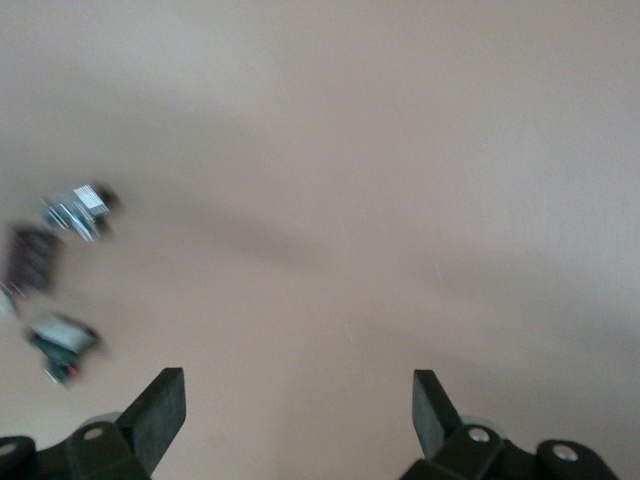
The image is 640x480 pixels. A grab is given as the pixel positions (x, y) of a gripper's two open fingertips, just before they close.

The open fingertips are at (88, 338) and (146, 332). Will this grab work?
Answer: No

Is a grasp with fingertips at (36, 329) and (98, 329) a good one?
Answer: Yes

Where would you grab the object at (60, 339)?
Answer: [[47, 308], [95, 350]]

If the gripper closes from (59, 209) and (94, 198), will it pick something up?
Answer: No

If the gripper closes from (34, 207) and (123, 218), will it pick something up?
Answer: Yes

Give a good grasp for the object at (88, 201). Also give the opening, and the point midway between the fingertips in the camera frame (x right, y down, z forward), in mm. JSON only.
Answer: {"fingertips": [[51, 194], [109, 222]], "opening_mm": 60, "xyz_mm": [-220, -32, 349]}

